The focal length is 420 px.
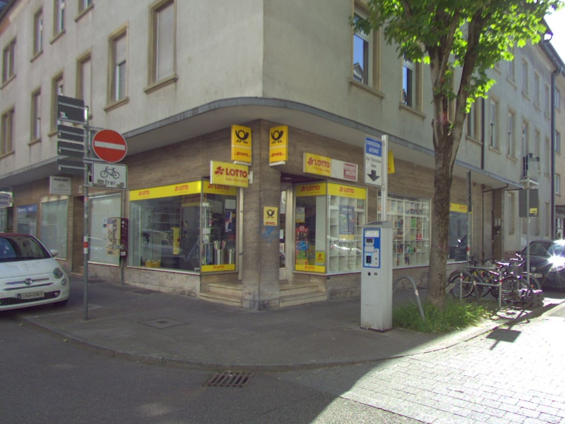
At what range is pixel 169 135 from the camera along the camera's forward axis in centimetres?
980

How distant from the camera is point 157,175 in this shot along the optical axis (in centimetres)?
1084

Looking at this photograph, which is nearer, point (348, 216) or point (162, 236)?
point (348, 216)

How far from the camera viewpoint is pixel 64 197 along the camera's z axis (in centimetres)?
1554

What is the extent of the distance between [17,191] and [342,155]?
1644cm

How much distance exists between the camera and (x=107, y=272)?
12650mm

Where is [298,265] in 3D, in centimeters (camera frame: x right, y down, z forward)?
(38, 123, 997)

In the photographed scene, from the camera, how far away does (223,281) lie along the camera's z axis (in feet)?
31.6

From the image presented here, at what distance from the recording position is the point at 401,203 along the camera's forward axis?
11973 millimetres

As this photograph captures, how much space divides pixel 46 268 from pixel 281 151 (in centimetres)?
496

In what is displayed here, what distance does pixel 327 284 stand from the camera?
9.35m

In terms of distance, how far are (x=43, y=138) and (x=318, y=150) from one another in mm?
13273

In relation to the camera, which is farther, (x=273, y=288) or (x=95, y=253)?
(x=95, y=253)

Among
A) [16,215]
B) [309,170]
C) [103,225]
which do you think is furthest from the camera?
[16,215]

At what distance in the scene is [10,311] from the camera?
8398 mm

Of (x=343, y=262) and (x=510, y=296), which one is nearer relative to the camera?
(x=510, y=296)

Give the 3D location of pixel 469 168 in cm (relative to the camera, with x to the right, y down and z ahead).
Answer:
(615, -138, 1346)

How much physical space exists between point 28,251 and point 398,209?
8809 millimetres

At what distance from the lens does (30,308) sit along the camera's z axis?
331 inches

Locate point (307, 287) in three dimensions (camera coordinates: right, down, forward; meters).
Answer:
(0.55, 1.63, 9.32)

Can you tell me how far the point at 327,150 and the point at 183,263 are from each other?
4516mm

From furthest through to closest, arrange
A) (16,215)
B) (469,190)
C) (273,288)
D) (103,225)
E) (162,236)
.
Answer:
(16,215) → (469,190) → (103,225) → (162,236) → (273,288)

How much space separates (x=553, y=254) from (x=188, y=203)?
431 inches
